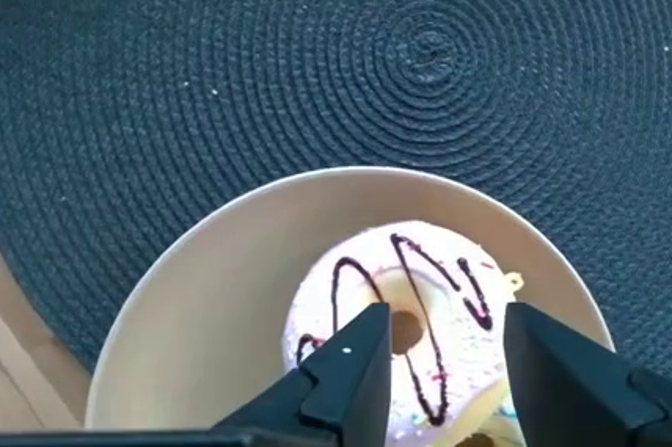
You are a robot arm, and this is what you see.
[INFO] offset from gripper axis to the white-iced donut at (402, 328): Left 0.5 inches / down 1.4 inches
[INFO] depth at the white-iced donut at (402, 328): 6.9 inches
